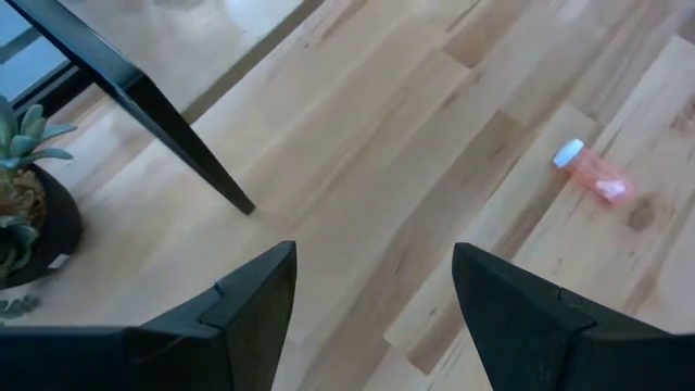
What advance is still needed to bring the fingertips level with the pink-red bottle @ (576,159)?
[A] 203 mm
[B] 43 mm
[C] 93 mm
A
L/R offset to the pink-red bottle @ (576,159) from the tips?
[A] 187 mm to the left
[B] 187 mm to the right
B
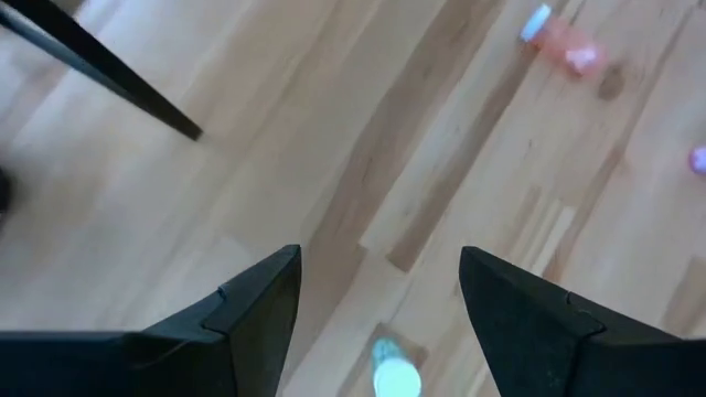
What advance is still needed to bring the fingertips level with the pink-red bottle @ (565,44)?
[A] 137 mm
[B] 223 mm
B
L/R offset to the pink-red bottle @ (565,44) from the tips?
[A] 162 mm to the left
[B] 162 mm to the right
B
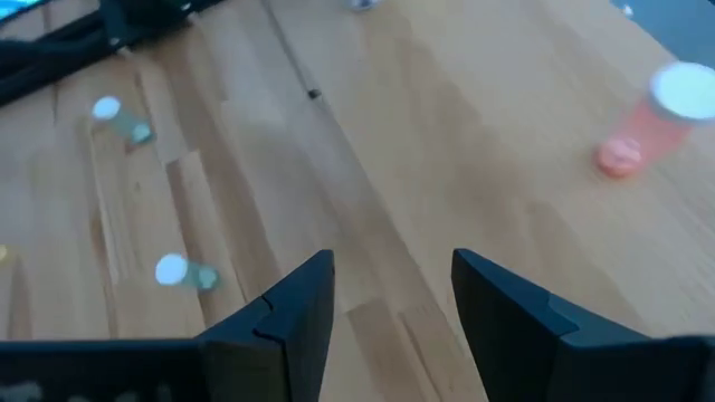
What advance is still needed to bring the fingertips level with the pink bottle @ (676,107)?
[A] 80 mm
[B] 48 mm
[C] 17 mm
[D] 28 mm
B
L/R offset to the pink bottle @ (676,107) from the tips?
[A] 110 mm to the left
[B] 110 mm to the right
B
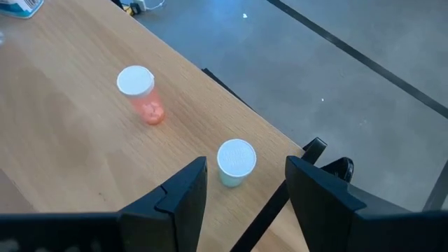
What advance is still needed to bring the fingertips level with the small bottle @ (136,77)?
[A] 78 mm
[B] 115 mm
A
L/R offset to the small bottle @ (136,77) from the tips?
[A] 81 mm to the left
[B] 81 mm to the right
A
